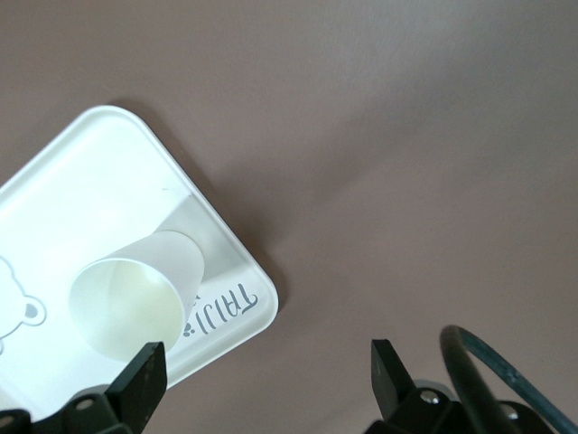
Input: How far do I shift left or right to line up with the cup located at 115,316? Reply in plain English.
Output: The sideways correction needed to align the end effector with the cup located at 115,316 is 4.4 inches to the left.
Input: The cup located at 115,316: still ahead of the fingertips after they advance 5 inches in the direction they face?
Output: No.
